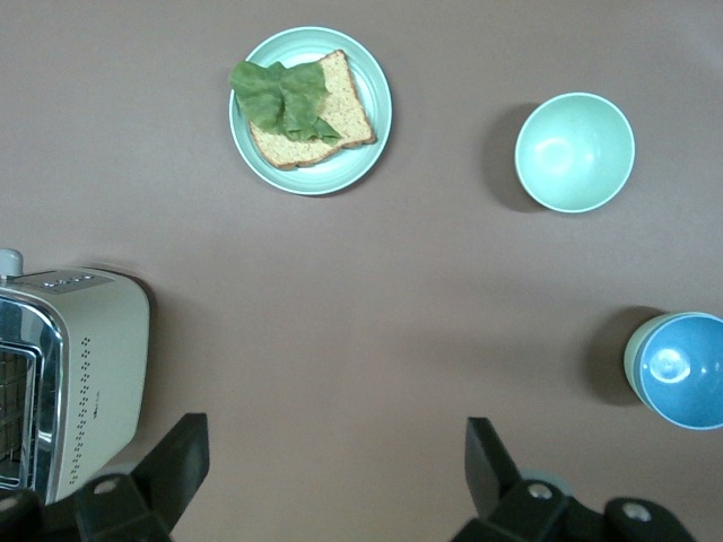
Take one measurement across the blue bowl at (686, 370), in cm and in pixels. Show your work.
Real span ≈ 13.0 cm
Opposite edges: (673, 314), (673, 424)
Apparent span = 424 − 314 = 110 px
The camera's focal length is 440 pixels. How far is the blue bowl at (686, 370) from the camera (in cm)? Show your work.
Depth = focal length × real span / apparent span = 440 × 13.0 / 110 = 52.0 cm
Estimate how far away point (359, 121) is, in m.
0.529
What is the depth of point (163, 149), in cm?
56.9
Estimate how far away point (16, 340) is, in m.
0.422
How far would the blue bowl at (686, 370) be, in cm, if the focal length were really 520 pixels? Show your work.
Depth = focal length × real span / apparent span = 520 × 13.0 / 110 = 61.5 cm
